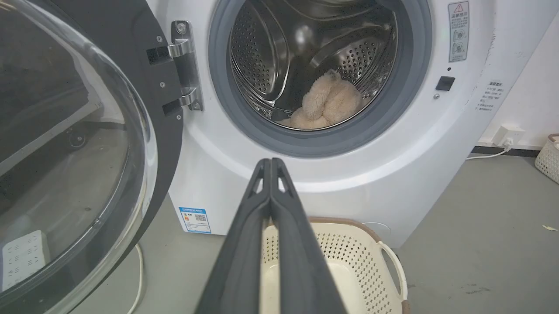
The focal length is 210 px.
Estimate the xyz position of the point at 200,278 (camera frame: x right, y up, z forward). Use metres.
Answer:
(-0.190, -0.322, 0.535)

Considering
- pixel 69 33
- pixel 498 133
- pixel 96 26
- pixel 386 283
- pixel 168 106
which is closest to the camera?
pixel 69 33

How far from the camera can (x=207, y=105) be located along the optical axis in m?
0.385

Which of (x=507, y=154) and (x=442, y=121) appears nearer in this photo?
(x=442, y=121)

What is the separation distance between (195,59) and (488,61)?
17.09 inches

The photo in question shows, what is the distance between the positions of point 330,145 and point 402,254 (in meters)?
0.440

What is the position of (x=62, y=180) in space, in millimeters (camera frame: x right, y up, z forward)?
(-247, -34, 239)

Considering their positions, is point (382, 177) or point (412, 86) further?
point (382, 177)

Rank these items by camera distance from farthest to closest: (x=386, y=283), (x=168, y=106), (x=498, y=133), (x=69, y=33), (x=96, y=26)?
(x=498, y=133), (x=386, y=283), (x=168, y=106), (x=96, y=26), (x=69, y=33)

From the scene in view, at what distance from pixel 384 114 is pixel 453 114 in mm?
109

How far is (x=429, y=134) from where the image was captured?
37.4 centimetres

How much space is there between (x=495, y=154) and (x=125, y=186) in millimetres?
1428

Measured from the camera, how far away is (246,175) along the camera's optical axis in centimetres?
45.7

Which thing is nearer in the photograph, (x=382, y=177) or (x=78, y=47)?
(x=78, y=47)

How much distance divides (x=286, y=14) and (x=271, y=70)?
167mm

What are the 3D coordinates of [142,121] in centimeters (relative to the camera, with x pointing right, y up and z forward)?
(-14.9, 3.4, 23.6)

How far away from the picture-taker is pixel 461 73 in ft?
1.034

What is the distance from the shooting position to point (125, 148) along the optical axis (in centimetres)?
27.0

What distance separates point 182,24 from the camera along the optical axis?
0.306 metres

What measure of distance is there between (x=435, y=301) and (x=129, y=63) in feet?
2.565

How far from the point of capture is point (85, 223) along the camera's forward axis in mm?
265

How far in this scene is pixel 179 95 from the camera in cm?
32.2

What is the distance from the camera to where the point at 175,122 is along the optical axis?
13.04 inches
